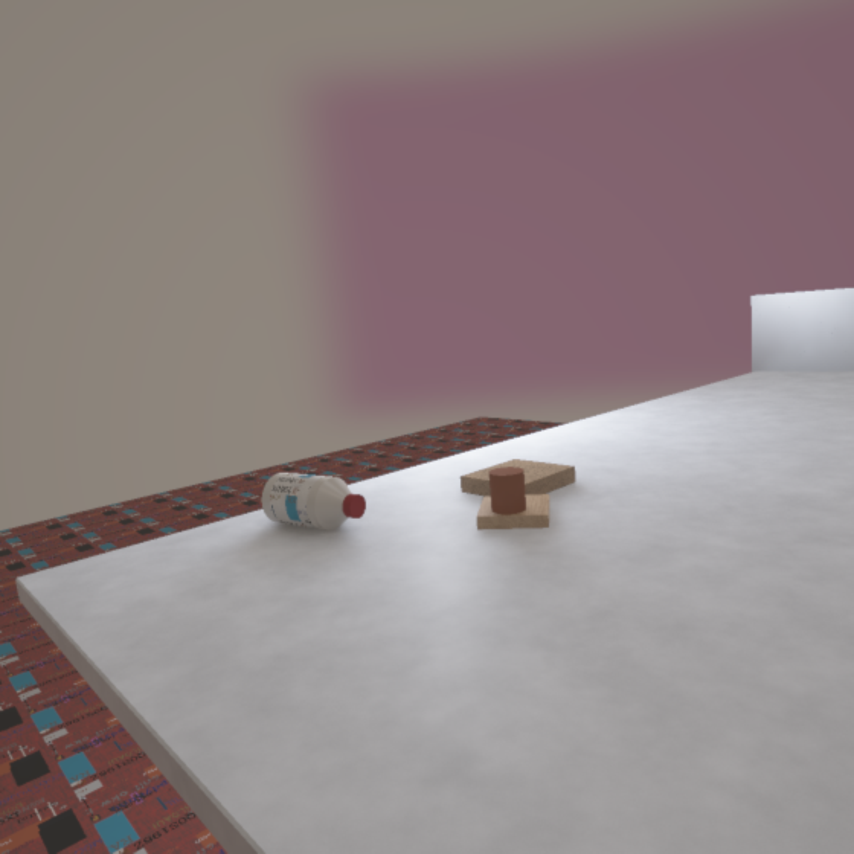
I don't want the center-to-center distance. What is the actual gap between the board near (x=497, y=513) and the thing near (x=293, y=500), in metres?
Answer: 0.14 m.
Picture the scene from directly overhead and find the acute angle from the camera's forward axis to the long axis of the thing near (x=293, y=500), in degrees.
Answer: 55 degrees.
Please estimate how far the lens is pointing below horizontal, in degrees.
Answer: 9 degrees.
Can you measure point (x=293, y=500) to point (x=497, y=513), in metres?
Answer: 0.26 m.
